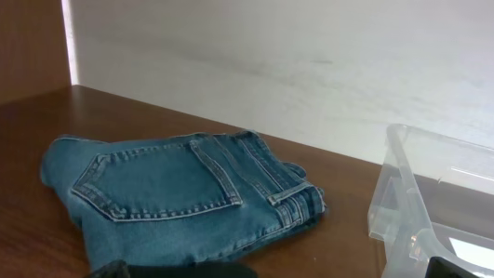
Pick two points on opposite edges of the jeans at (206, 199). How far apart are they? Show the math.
True span ≈ 28.0 cm
Endpoints: (63, 203), (322, 196)
Span in the image = √((322 − 63)² + (203 − 196)²) = 259 px
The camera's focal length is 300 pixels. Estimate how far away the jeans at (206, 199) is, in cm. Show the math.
Depth = focal length × true span / span in the image = 300 × 28.0 / 259 = 32.4 cm
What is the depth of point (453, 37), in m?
0.50
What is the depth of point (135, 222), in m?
0.27
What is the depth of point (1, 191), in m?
0.35
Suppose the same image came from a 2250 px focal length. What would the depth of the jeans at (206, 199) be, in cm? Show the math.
Depth = focal length × true span / span in the image = 2250 × 28.0 / 259 = 243.2 cm
